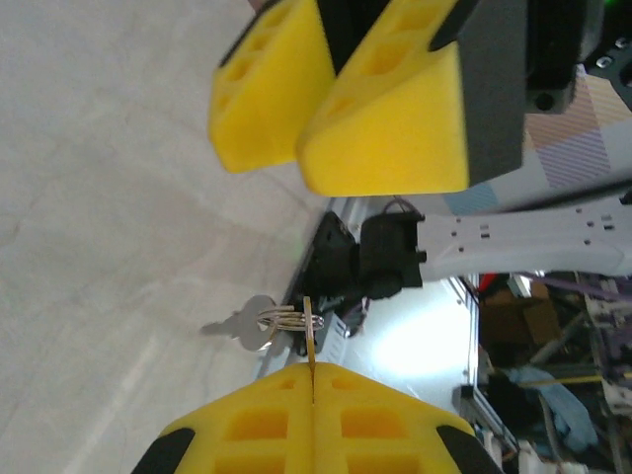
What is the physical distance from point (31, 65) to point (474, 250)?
417 mm

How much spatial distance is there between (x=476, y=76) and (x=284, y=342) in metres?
0.398

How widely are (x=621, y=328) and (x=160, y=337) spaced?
3254 millimetres

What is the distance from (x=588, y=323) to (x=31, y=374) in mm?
3303

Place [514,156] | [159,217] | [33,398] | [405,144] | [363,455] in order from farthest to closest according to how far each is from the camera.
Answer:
[159,217]
[33,398]
[514,156]
[405,144]
[363,455]

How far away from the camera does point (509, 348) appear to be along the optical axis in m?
2.836

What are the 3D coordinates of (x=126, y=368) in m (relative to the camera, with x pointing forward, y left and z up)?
(0.302, 0.144, -0.102)

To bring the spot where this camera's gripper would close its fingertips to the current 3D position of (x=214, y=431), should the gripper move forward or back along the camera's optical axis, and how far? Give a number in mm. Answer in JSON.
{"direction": "back", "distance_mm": 31}

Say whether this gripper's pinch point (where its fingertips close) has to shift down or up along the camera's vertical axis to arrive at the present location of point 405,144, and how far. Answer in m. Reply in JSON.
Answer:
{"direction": "up", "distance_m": 0.056}

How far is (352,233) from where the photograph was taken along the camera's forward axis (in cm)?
60.6

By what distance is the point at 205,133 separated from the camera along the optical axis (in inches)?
16.70

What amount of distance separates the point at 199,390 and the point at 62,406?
0.111m

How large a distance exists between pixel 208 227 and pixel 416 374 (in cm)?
46.0

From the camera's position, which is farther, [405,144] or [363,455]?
[405,144]

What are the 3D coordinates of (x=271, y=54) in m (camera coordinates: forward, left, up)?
(0.119, 0.012, 0.057)

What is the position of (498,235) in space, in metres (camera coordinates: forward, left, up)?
(0.382, -0.186, 0.003)

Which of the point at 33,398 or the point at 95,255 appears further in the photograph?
the point at 95,255

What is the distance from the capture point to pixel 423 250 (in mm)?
402

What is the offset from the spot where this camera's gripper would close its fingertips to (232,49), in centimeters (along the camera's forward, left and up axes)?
(4.1, 2.8, 10.0)

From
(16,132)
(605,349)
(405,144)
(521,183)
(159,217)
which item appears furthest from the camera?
(605,349)

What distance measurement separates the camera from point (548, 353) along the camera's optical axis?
2698mm

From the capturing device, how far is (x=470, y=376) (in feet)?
2.753

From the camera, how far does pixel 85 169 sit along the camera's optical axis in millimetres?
314

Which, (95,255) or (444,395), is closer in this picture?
(95,255)

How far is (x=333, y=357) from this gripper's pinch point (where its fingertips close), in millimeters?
424

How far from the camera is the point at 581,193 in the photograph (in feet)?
2.156

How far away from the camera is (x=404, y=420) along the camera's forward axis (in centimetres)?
6.6
